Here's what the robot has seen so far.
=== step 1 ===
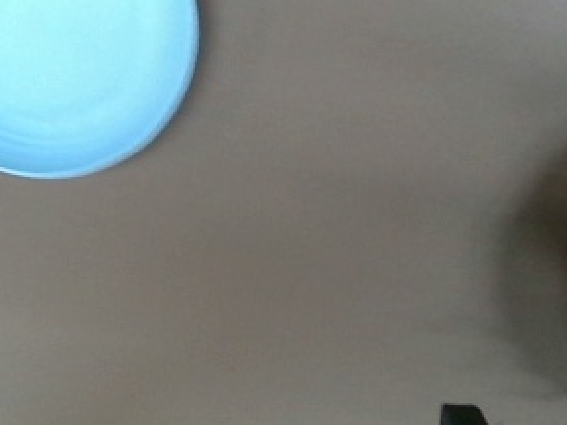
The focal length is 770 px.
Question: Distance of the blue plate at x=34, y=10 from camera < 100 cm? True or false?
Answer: True.

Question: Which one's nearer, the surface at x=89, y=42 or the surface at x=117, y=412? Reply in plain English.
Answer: Between the surface at x=89, y=42 and the surface at x=117, y=412, the one closer to the camera is the surface at x=89, y=42.

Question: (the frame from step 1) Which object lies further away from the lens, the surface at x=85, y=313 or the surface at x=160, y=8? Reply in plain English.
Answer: From the camera's viewpoint, the farther of the surface at x=85, y=313 and the surface at x=160, y=8 is the surface at x=85, y=313.

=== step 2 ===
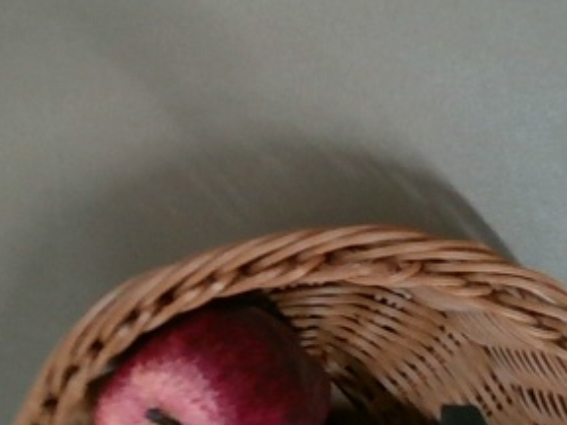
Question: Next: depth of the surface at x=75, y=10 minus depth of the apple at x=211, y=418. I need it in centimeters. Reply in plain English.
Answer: Along the optical axis, the surface at x=75, y=10 lies beyond the apple at x=211, y=418 by 4.6 cm.

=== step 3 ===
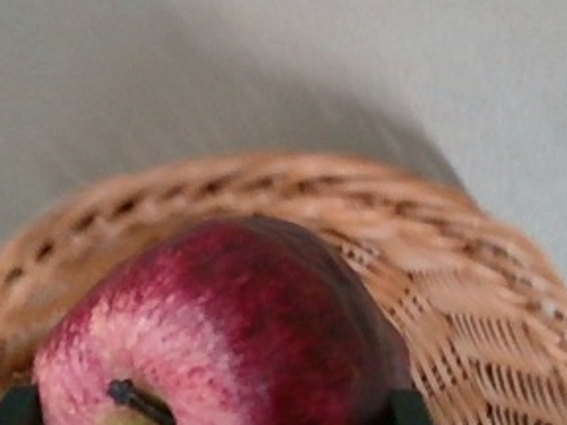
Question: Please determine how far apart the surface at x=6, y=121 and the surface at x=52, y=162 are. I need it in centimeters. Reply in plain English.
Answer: The estimated distance from the surface at x=52, y=162 to the surface at x=6, y=121 is 2.3 cm.

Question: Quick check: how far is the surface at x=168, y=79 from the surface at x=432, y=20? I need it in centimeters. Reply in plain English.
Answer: A string stretched from the surface at x=168, y=79 to the surface at x=432, y=20 would measure 10.0 cm.

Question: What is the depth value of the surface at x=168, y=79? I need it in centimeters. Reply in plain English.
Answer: The estimated depth of the surface at x=168, y=79 from the camera is 28.2 cm.

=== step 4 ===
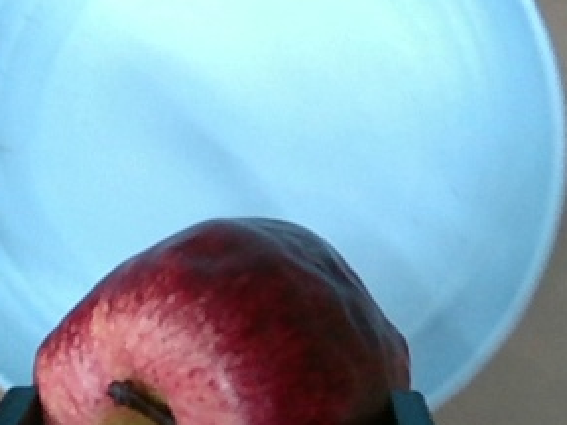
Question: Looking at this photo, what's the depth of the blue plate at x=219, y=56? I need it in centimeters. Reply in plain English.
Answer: The distance from the camera to the blue plate at x=219, y=56 is 23.0 cm.

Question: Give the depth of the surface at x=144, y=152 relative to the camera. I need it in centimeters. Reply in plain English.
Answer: Looking through the camera, the surface at x=144, y=152 is about 23.9 cm away.

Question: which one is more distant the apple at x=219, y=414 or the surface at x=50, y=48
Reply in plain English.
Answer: As for the apple at x=219, y=414 and the surface at x=50, y=48, the farther away is the surface at x=50, y=48.

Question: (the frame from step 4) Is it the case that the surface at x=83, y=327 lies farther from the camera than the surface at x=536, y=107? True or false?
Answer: False.

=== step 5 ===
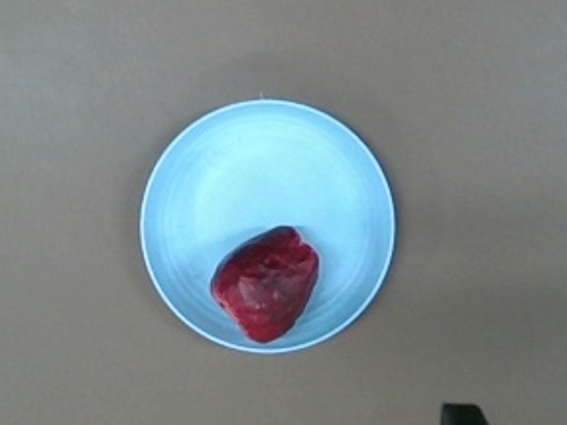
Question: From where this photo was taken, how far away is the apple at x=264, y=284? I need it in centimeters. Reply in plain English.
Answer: In camera coordinates, the apple at x=264, y=284 has a depth of 54.7 cm.

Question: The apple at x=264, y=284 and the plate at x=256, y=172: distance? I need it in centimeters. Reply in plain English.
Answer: Measured point to point, the apple at x=264, y=284 and the plate at x=256, y=172 are 10.8 cm apart.

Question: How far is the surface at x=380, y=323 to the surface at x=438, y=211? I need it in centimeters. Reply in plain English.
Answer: The Euclidean distance from the surface at x=380, y=323 to the surface at x=438, y=211 measures 10.3 cm.

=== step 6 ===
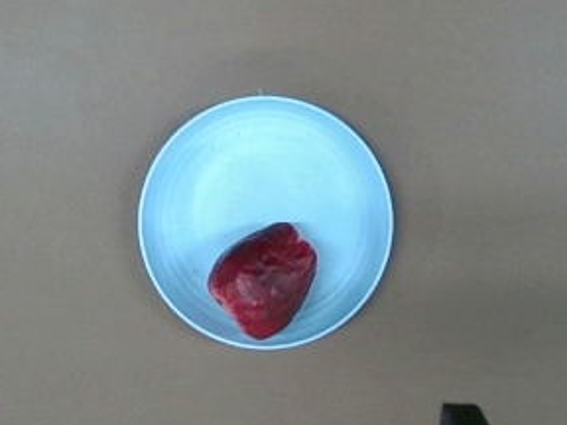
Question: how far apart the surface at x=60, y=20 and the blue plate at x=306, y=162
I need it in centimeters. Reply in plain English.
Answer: The estimated distance from the blue plate at x=306, y=162 to the surface at x=60, y=20 is 23.0 cm.

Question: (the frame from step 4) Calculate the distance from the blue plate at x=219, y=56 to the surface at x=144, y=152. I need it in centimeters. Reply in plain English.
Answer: The straight-line distance between the blue plate at x=219, y=56 and the surface at x=144, y=152 is 3.9 cm.

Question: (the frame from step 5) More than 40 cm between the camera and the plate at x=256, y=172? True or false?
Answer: True.

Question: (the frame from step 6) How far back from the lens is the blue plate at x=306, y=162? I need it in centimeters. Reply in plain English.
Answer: The blue plate at x=306, y=162 has a depth from the camera of 61.3 cm.

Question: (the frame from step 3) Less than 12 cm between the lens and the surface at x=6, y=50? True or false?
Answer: False.

